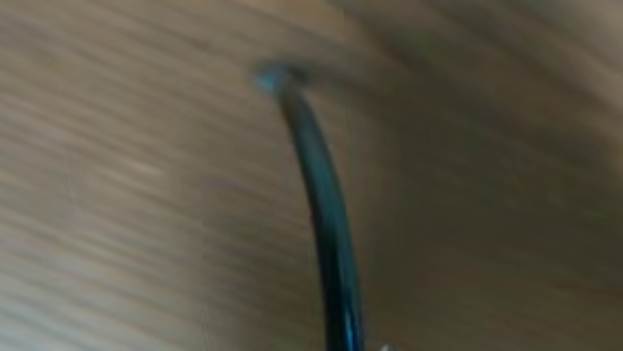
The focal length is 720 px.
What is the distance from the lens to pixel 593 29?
21.5 cm

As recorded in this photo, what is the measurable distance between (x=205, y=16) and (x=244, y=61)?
0.052 ft

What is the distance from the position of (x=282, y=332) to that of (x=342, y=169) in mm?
45

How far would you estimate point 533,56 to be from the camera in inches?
8.24

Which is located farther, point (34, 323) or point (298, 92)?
point (298, 92)

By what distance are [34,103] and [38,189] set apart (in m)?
0.022

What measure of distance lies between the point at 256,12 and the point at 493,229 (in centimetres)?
8.7

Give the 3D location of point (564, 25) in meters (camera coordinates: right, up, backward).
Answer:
(0.076, 0.045, -0.213)

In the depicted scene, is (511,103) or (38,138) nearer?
(38,138)

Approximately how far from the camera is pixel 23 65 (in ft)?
0.596

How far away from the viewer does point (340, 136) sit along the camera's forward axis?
0.193m

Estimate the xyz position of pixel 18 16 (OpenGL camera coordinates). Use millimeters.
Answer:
(-74, 40, -184)

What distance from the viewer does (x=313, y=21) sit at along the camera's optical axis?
0.198 m

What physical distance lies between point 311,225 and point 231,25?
0.189 feet

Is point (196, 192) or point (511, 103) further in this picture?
point (511, 103)

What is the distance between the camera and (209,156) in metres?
0.185

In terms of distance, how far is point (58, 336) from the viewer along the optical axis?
0.557 ft

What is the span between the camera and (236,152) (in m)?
0.187

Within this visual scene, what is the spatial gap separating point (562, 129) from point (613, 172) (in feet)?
0.064

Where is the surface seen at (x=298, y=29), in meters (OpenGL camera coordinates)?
(-0.003, 0.040, -0.197)

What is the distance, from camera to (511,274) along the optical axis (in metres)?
0.194
